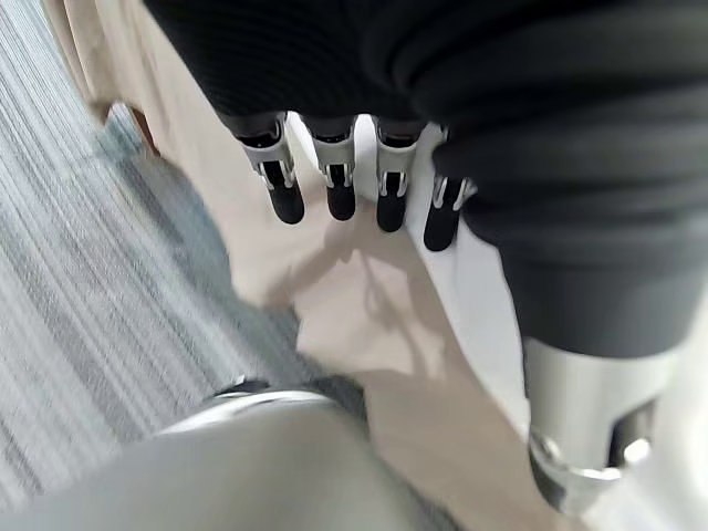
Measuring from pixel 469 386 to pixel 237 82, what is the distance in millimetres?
153

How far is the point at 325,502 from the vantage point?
0.16 meters

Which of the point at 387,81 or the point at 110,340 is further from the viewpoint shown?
the point at 110,340

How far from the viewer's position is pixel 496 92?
50 mm

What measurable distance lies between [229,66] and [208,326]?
59.7 cm

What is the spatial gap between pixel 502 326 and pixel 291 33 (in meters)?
0.12

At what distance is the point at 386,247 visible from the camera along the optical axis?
0.17 m

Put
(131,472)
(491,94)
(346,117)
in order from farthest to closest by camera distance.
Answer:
(131,472) → (346,117) → (491,94)

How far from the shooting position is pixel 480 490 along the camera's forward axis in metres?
0.17

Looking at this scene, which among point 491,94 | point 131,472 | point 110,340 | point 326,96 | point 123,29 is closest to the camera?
point 491,94

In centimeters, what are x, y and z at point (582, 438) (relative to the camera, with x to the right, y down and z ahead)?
(4.6, 3.4, 7.1)

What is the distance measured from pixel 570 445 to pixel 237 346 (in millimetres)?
602

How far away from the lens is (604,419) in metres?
0.07

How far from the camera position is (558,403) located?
0.07 meters

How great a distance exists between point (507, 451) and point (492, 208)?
0.14 meters

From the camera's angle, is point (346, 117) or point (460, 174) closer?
point (460, 174)

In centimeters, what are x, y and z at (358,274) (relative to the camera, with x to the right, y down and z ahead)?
(-0.2, -0.1, 18.8)

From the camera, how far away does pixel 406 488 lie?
0.19m

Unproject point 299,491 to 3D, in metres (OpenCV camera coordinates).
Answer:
(-0.031, 0.105, 0.164)

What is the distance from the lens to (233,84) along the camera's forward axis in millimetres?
79

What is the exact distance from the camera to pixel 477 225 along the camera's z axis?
65mm

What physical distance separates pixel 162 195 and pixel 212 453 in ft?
1.93

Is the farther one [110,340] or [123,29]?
[110,340]
